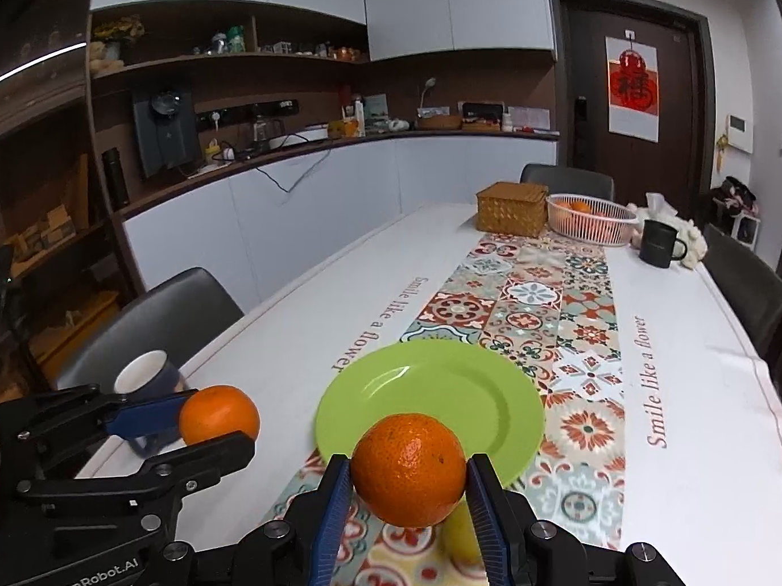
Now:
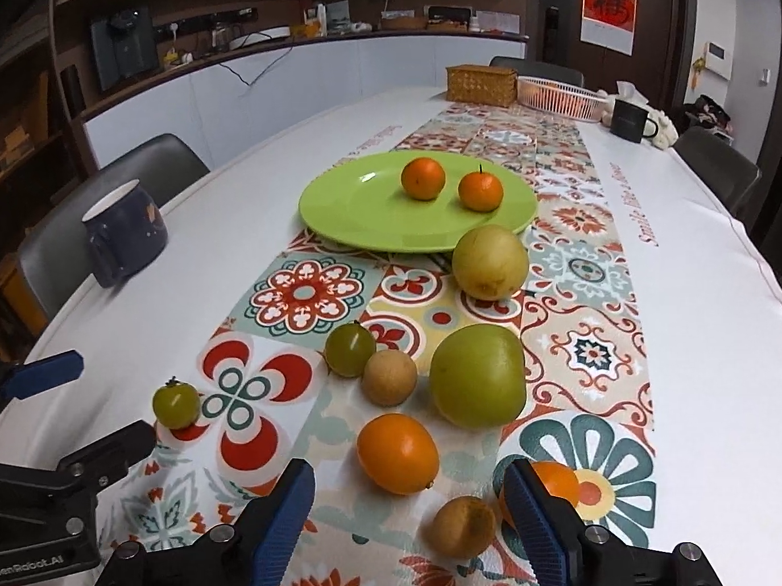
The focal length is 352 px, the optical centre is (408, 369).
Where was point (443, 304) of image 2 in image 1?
[433, 559]
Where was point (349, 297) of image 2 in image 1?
[354, 541]
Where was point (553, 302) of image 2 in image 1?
hidden
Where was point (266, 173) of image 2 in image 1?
[291, 339]
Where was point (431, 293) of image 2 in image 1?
[424, 546]
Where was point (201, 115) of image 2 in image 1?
[240, 223]
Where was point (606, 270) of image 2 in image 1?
[599, 502]
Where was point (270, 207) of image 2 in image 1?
[292, 399]
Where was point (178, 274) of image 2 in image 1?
hidden
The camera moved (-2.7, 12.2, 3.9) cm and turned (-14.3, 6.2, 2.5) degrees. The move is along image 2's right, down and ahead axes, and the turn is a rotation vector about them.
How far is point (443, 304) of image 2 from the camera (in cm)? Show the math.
In image 1: (433, 559)
Lens distortion: too large to triangulate
Depth ≈ 22.7 cm
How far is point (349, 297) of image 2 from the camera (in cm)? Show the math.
In image 1: (354, 541)
Lens distortion: too large to triangulate
Depth ≈ 23.5 cm
